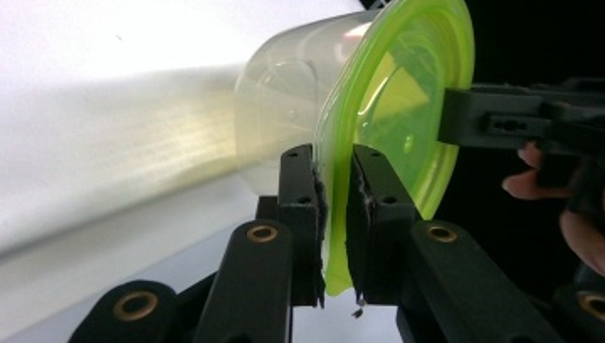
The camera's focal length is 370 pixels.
Estimate the distance from the camera to the point at 417,283. Report lengths in mm.
65mm
Compute the depth of the glossy translucent green plastic lid near 397,106 in camera coordinates. Report lengths in mm.
166mm
If I drew a straight line from the point at 259,306 to the point at 168,298, how long would it be? Report lengths in mm.
15mm
